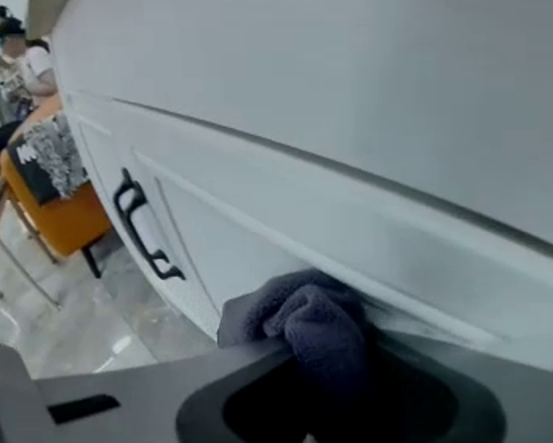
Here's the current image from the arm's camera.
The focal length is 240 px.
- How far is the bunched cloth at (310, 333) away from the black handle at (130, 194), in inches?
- roughly 7.8 inches
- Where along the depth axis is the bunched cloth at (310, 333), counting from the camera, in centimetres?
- Estimated at 8.8 centimetres.
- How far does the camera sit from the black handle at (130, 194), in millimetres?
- Maybe 211 millimetres.
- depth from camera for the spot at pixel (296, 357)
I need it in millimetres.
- Close to 88 millimetres.
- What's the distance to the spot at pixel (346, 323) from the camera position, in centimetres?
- The camera is 9.2 centimetres from the spot at pixel (346, 323).
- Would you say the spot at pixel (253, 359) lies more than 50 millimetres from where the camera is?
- yes
